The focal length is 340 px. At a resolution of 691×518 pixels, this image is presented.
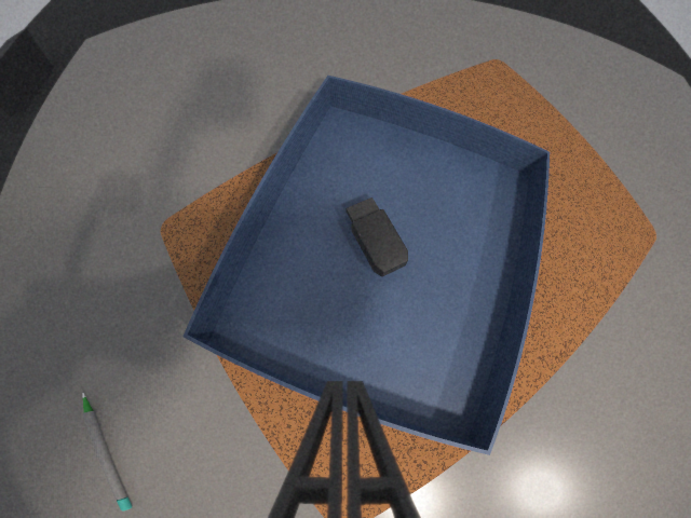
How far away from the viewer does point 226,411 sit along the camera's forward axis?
7.82 inches

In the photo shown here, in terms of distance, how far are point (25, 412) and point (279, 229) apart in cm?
30.1

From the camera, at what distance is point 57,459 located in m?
0.174

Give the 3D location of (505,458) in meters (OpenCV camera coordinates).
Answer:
(0.111, 0.138, 0.186)

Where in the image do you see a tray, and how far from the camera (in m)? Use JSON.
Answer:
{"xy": [407, 318], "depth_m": 0.216}

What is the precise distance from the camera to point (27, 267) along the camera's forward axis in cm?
23.1

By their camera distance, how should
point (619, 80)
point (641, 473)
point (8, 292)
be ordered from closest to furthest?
point (641, 473), point (8, 292), point (619, 80)

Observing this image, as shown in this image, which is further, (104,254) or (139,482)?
(104,254)

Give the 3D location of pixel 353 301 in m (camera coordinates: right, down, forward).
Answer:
(0.005, 0.028, 0.220)

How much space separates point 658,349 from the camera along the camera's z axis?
206 mm

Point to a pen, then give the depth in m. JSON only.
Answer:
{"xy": [105, 457], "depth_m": 0.173}

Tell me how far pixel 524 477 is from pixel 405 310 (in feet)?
0.508

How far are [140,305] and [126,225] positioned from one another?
0.247 feet

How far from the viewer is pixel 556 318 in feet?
0.713

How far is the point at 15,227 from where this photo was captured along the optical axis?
24.6 centimetres

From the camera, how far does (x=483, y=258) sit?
23.0cm

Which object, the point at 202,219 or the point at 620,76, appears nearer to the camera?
the point at 202,219

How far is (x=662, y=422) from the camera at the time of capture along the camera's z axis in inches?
7.18

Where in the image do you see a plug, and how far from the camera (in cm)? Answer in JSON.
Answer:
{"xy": [377, 237], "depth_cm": 21.9}

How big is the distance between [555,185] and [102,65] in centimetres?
57.6
